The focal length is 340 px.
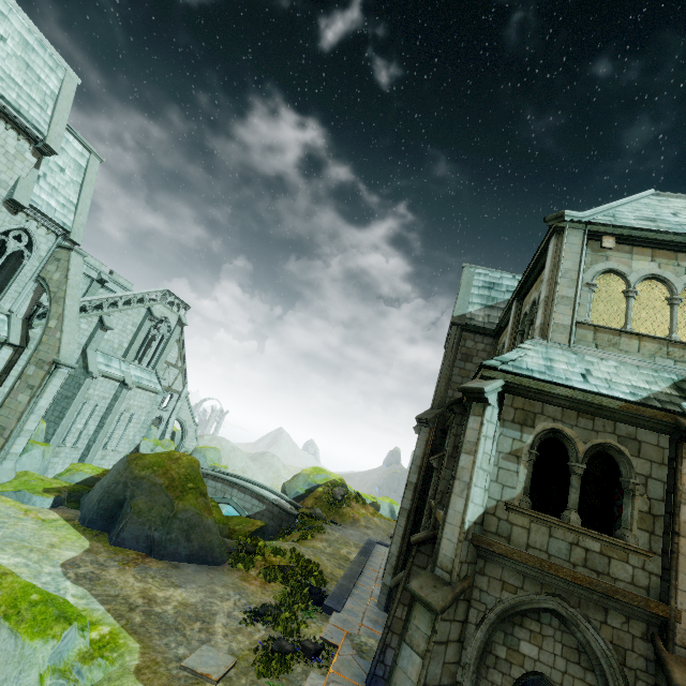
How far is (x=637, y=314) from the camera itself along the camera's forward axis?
761 inches

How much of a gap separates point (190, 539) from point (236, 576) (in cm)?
243

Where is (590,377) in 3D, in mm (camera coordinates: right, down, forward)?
(5656, 797, 7852)

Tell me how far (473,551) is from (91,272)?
94.8 ft

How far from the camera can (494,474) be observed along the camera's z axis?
7445 mm

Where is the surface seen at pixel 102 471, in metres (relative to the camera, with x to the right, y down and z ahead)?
(-14.10, 7.50, 20.09)

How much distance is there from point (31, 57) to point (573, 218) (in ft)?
86.7

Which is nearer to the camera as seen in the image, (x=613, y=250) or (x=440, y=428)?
(x=613, y=250)

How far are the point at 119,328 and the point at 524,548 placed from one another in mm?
27840

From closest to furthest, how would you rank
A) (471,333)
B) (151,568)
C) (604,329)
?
1. (604,329)
2. (151,568)
3. (471,333)

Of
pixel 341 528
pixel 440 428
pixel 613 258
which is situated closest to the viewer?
pixel 613 258

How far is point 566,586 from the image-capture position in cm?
650

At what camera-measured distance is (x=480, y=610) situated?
6.66 m

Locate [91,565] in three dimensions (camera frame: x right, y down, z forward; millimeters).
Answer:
(-8382, 7417, 11438)

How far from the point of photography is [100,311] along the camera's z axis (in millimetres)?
23672

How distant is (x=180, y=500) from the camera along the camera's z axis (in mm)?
14984

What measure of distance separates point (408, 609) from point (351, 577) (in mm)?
12313

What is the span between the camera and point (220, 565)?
1459 centimetres

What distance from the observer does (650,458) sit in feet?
23.1

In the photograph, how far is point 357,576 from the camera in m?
17.6

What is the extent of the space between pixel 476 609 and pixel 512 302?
11.6 metres

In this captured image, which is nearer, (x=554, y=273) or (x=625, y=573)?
(x=625, y=573)

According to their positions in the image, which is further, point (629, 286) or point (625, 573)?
point (629, 286)
